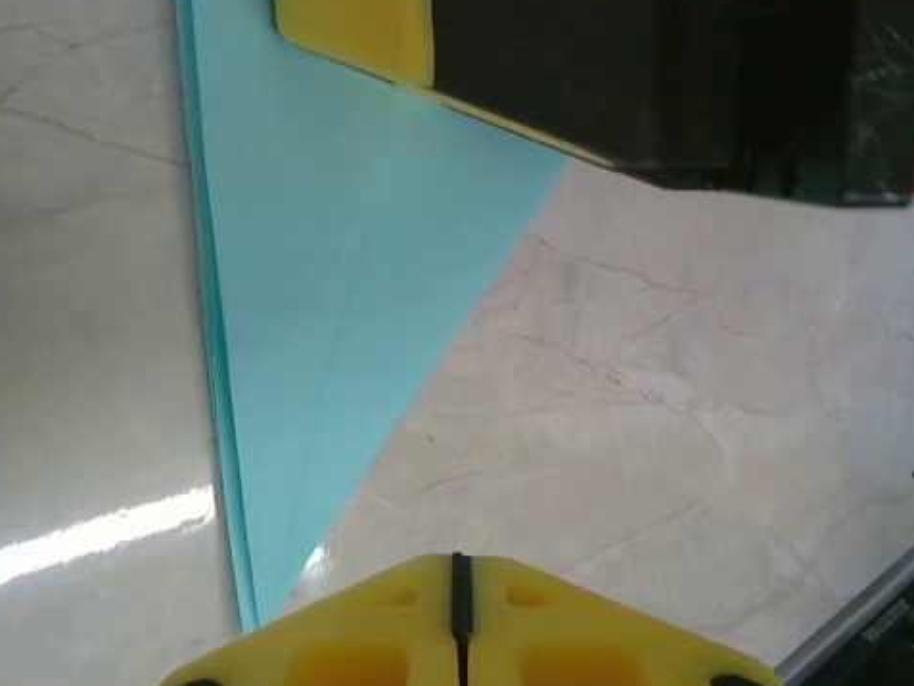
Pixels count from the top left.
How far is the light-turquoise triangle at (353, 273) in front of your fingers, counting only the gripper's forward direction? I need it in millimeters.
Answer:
72
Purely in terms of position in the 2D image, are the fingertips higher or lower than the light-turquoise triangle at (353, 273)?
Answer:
lower
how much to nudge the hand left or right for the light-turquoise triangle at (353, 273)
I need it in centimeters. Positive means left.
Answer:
2.1
